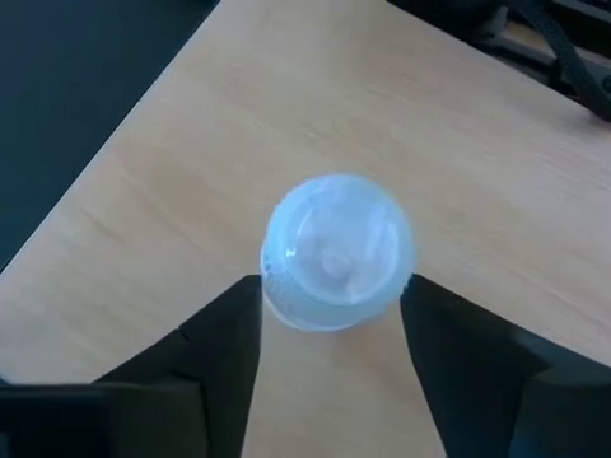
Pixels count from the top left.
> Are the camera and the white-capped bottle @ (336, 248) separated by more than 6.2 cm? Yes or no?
Yes
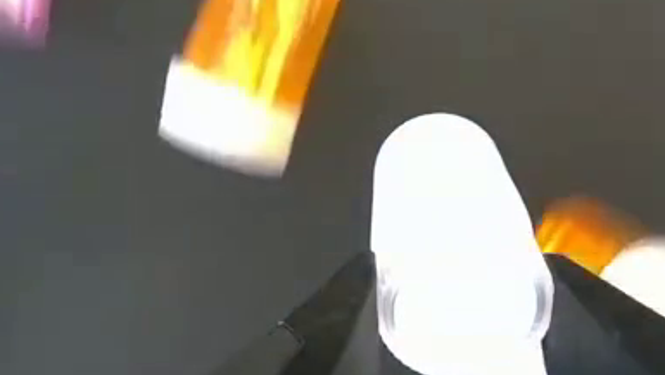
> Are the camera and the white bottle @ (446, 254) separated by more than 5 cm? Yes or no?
Yes
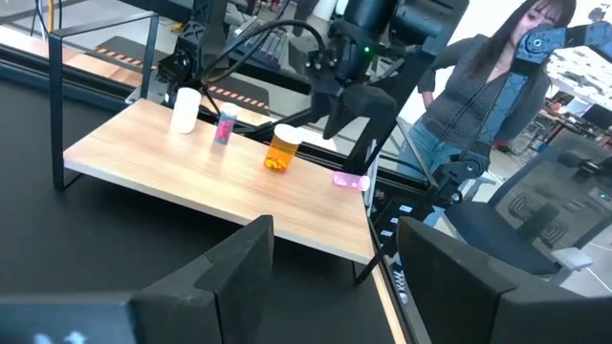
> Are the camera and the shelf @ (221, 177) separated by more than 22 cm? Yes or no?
Yes
